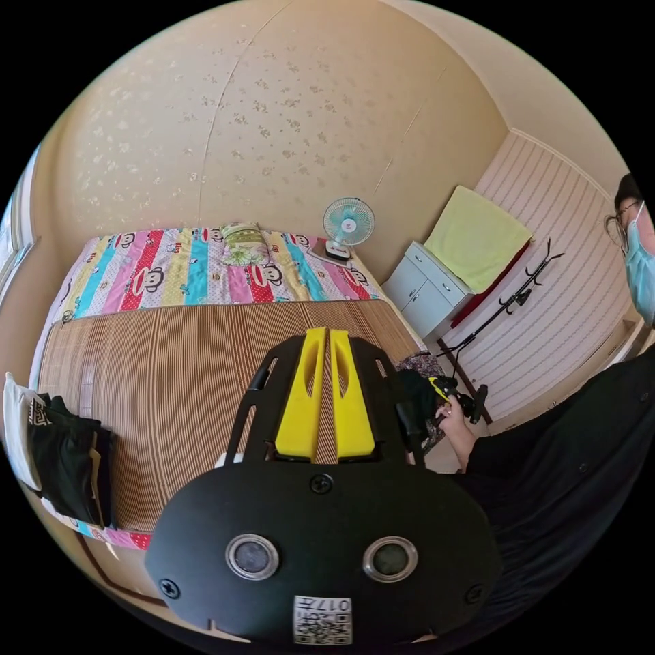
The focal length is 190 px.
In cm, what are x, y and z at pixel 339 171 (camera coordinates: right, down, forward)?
(6.5, -134.0, 124.7)

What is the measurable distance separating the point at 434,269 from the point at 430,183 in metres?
1.008

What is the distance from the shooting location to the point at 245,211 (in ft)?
4.130

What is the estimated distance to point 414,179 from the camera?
1.481 m

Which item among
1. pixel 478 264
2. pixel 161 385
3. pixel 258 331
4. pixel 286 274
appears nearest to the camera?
pixel 161 385

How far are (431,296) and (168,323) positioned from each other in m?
2.466

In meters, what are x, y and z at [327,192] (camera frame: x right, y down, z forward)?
(-0.032, -1.210, 1.382)

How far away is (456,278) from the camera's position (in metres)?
1.896

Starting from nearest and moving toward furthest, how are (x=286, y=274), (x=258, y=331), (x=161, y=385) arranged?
(x=161, y=385) → (x=258, y=331) → (x=286, y=274)

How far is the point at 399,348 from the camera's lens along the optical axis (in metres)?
1.169

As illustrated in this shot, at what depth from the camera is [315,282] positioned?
4.141 ft

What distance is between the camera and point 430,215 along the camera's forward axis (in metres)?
1.956

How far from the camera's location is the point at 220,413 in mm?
583

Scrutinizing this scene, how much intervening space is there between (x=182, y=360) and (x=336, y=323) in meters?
0.791

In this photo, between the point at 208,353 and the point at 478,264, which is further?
the point at 478,264

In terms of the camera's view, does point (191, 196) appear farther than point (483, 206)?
No

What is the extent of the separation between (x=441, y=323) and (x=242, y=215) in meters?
2.403

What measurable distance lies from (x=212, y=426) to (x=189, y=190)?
5.026 ft

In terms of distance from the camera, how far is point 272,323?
3.035 ft

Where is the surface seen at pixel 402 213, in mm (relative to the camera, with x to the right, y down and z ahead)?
(788, -1350, 1811)

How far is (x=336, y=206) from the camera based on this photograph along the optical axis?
1279mm

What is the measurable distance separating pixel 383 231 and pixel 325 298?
1365 millimetres

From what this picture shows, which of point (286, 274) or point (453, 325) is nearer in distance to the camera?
point (286, 274)
